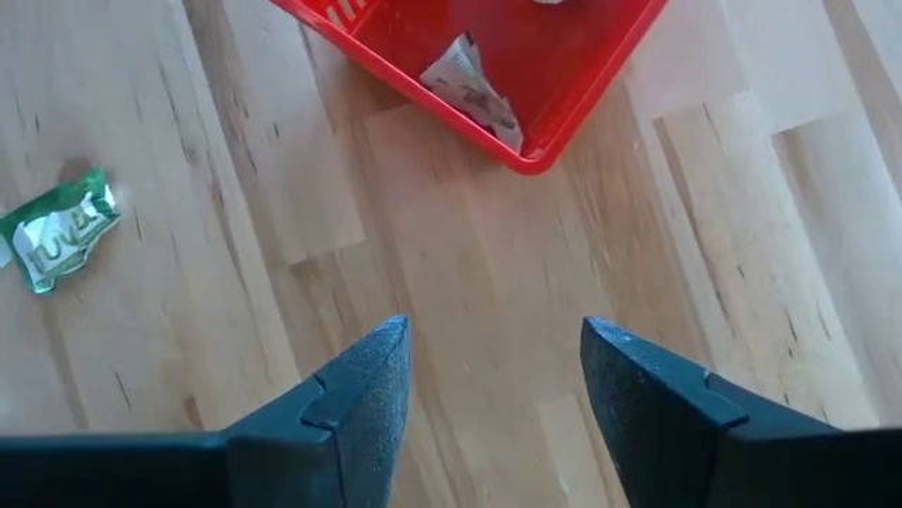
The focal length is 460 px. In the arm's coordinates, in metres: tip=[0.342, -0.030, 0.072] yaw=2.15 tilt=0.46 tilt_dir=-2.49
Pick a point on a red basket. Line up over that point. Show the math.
Red basket: at (555, 48)
Spot straight below the gripper: (492, 320)
Gap right in the picture ≈ 0.028 m
Gap up in the picture ≈ 0.116 m
Picture right, in the arm's axes = (cos(yaw), sin(yaw)) = (cos(2.15), sin(2.15)) = (-0.547, 0.837)
Picture up, in the arm's axes = (-sin(yaw), cos(yaw)) = (-0.837, -0.547)
Move = gap right × picture right + gap up × picture up = 0.028 × (-0.547, 0.837) + 0.116 × (-0.837, -0.547) = (-0.112, -0.040) m
New position = tip + move = (0.342, -0.030) + (-0.112, -0.040) = (0.230, -0.070) m
Length of the move = √((-0.112)² + (-0.040)²) = 0.119 m
Already lined up (within 0.02 m)? 0.119 ≥ 0.02, so no
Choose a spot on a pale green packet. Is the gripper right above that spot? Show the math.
Pale green packet: at (54, 227)
Spot straight below the gripper: (492, 320)
Gap right in the picture ≈ -0.181 m
Gap up in the picture ≈ 0.038 m
Picture right, in the arm's axes = (cos(yaw), sin(yaw)) = (cos(2.15), sin(2.15)) = (-0.547, 0.837)
Picture up, in the arm's axes = (-sin(yaw), cos(yaw)) = (-0.837, -0.547)
Move = gap right × picture right + gap up × picture up = -0.181 × (-0.547, 0.837) + 0.038 × (-0.837, -0.547) = (0.067, -0.172) m
New position = tip + move = (0.342, -0.030) + (0.067, -0.172) = (0.409, -0.202) m
Length of the move = √(0.067² + (-0.172)²) = 0.185 m
Lined up (within 0.02 m)? 0.185 ≥ 0.02, so no
